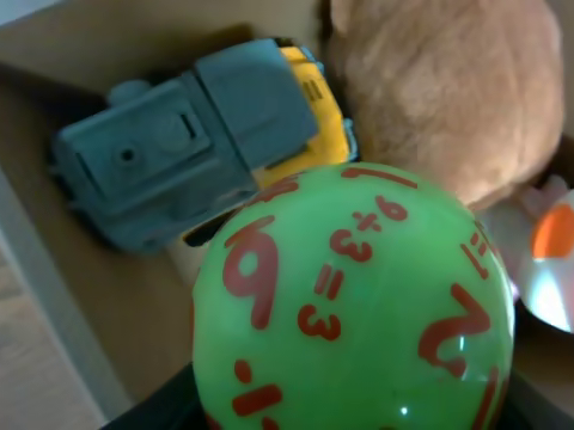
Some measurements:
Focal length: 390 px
Prompt: From the hand camera, give the brown plush toy at (449, 83)'s vertical offset from the gripper centerline. [inches]
Response: 2.2 up

Prompt: Is the brown plush toy at (449, 83) right of the gripper or left of it?
Response: right

Prompt: How far is the brown plush toy at (449, 83) in front of your fingers, counting only the gripper's forward direction? [inches] Number only.
Response: 2.2

